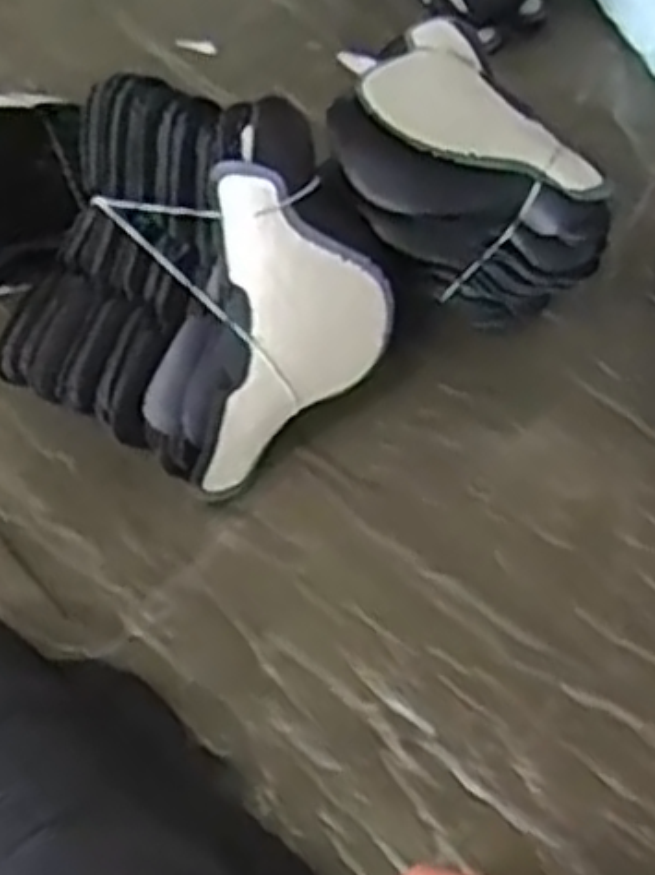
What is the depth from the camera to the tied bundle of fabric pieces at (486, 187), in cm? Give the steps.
Edges: (340, 52), (567, 290)
Physical size across the view: about 15.6 cm
Size in pixels = sqrt((567 - 340)^2 + (290 - 52)^2) = 329 px
Focal length: about 1180 px
Depth = focal length * physical size / size in pixels = 1180 * 15.6 / 329 = 56.0 cm
